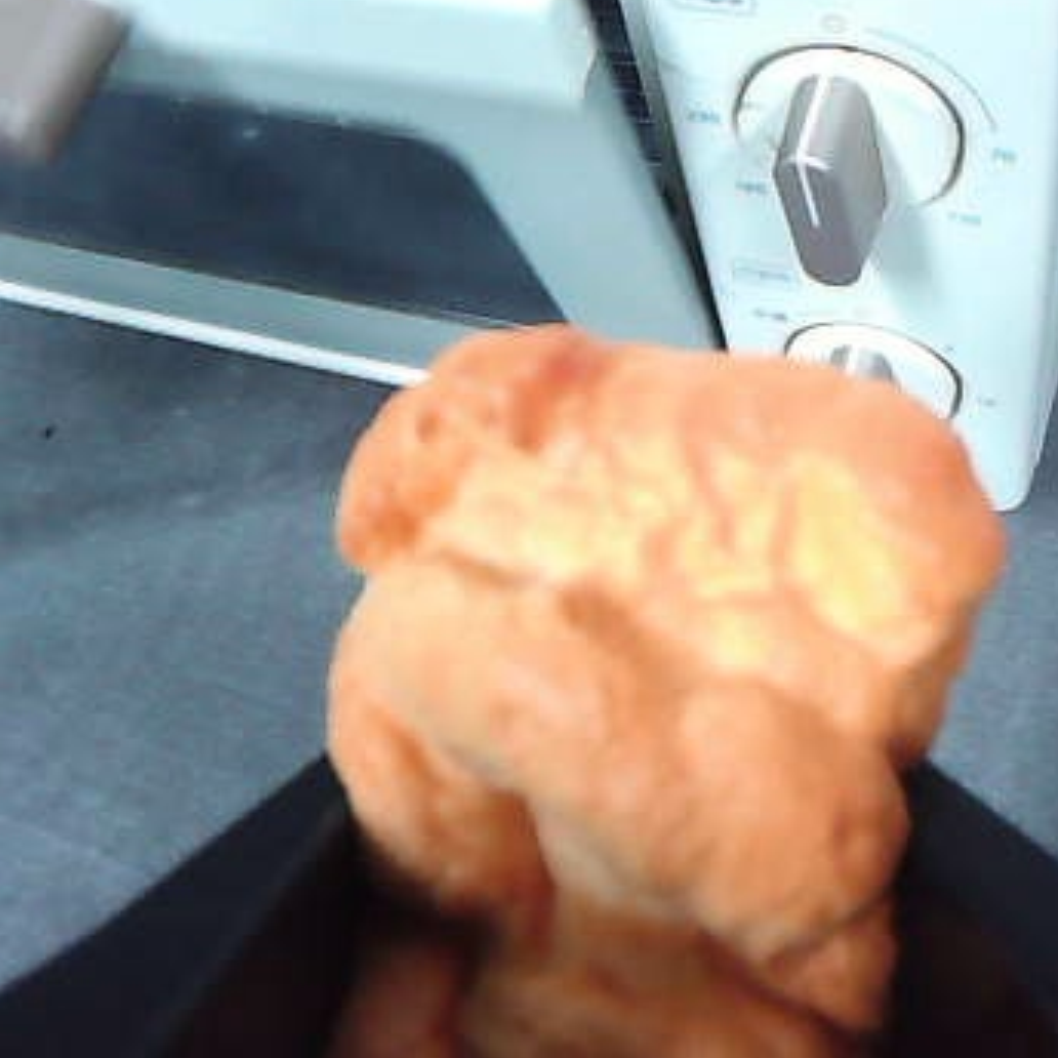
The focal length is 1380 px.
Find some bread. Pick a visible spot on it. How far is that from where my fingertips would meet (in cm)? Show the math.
Where the fingertips would meet: pixel (622, 771), depth ≈ 12.3 cm
Bread: pixel (650, 598), depth ≈ 9.4 cm
Ahead = object depth - fingertip depth = 9.4 - 12.3 = -2.9 cm
Right of the fingertips ≈ 0.2 cm
Down from the fingertips ≈ -1.9 cm
Total distance = √(ahead² + right² + down²) = √((-2.9)² + 0.2² + (-1.9)²) = 3.5 cm
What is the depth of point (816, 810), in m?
0.09
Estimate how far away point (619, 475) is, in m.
0.10
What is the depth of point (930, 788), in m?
0.11
